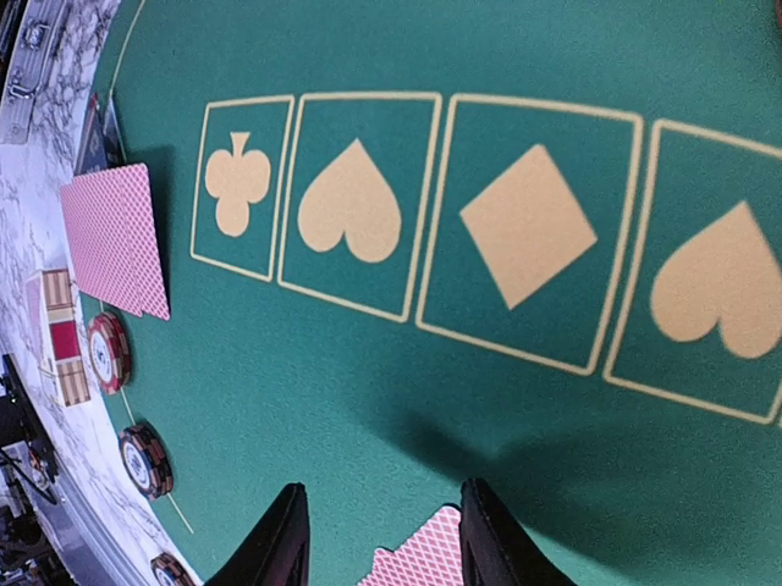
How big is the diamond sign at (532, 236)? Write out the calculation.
Physical size: about 2.4 cm
Endpoints: (496, 178), (555, 274)
Size in the image = sqrt((555 - 496)^2 + (274 - 178)^2) = 113 px
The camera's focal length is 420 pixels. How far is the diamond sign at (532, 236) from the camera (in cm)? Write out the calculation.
Depth = focal length * physical size / size in the image = 420 * 2.4 / 113 = 8.9 cm
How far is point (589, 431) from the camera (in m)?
0.08
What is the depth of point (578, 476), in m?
0.08
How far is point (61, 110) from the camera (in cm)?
22.0
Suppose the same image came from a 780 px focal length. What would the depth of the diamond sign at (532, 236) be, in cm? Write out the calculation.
Depth = focal length * physical size / size in the image = 780 * 2.4 / 113 = 16.6 cm
